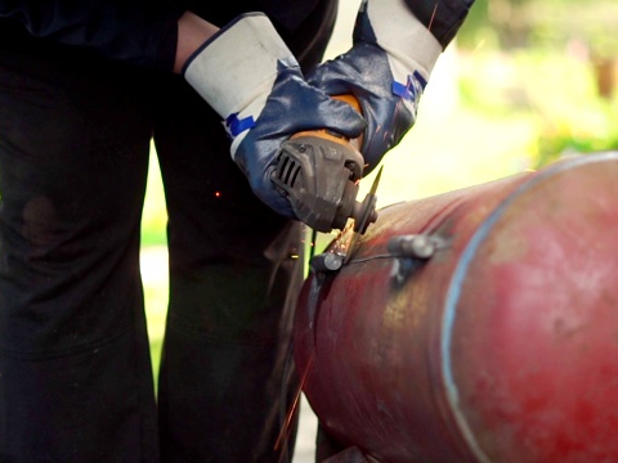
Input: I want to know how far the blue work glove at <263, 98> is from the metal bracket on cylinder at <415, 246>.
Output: roughly 0.33 m
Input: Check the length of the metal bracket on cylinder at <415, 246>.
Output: roughly 0.05 m
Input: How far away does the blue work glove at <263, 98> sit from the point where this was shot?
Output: roughly 1.91 m
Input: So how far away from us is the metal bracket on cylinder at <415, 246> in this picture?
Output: roughly 1.66 m
